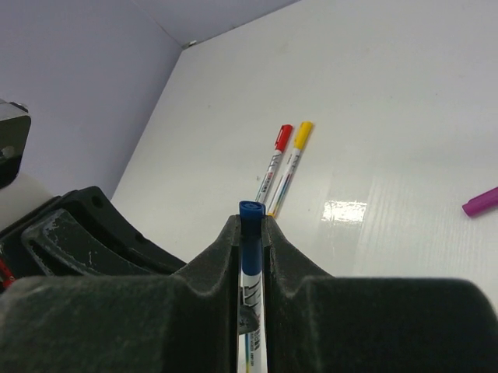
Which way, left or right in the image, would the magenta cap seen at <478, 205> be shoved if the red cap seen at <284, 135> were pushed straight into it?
Right.
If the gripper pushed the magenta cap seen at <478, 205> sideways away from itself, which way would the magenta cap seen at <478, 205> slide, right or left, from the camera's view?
Right.
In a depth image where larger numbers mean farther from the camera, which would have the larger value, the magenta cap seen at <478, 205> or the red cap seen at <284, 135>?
The red cap.
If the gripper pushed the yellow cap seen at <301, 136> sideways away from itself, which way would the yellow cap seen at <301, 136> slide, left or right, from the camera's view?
Right.
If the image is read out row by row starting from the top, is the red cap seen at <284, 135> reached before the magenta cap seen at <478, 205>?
Yes.
